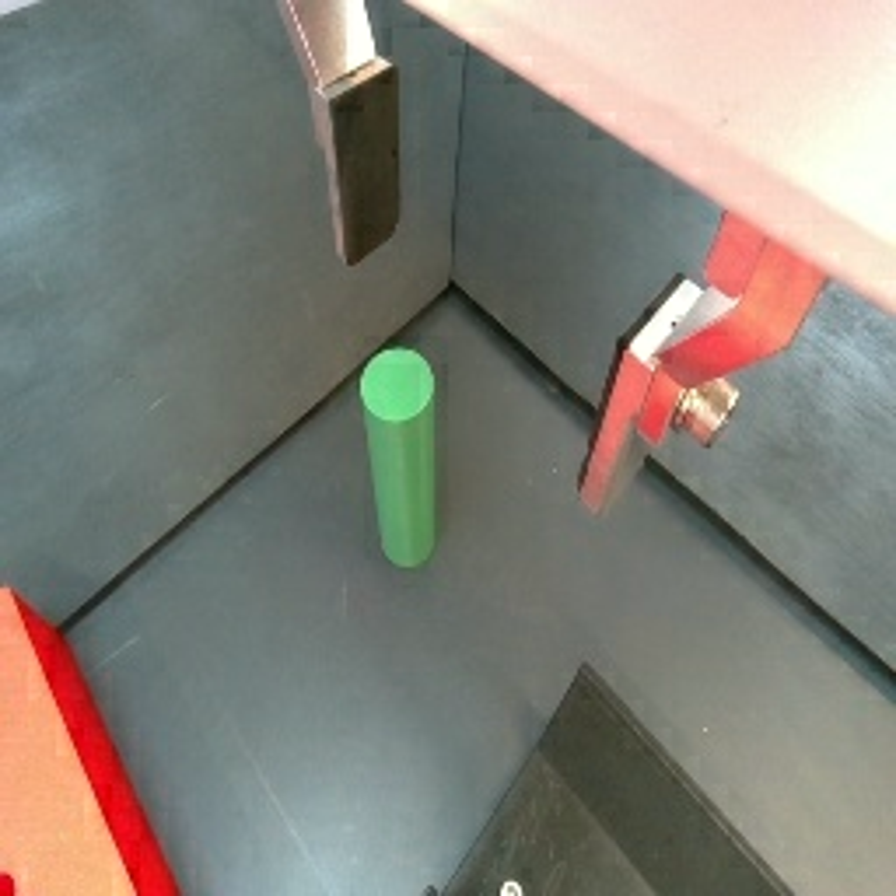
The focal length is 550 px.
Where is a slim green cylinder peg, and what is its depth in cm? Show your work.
Position in the image: (400, 383)
Edge pixels: (374, 459), (433, 457)
Apparent size = sqrt((433 - 374)**2 + (459 - 457)**2) = 59 px
Physical size ~ 2.8 cm
Distance = focal length * physical size / apparent size = 550 * 2.8 / 59 = 26.1 cm
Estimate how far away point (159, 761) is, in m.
0.267
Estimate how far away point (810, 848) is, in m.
0.250
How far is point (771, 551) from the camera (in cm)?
30.2
